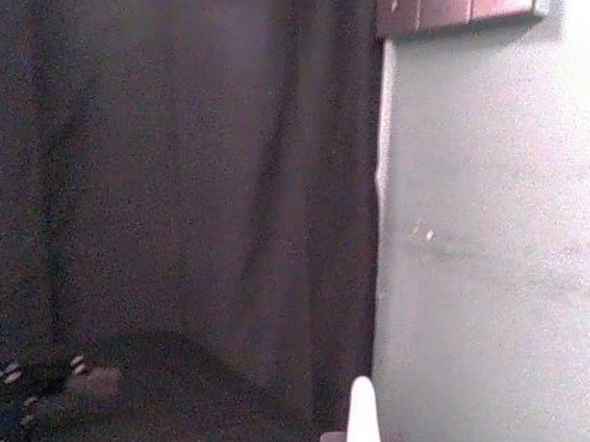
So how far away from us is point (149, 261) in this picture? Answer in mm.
I'd say 850 mm.
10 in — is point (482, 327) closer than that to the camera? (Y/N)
N
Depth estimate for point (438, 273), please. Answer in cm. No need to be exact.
It's roughly 82 cm from the lens.
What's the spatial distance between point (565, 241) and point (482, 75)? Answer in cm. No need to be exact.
25 cm
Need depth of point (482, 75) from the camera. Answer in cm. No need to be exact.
Approximately 75 cm.
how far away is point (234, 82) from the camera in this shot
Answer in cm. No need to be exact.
Looks like 84 cm.
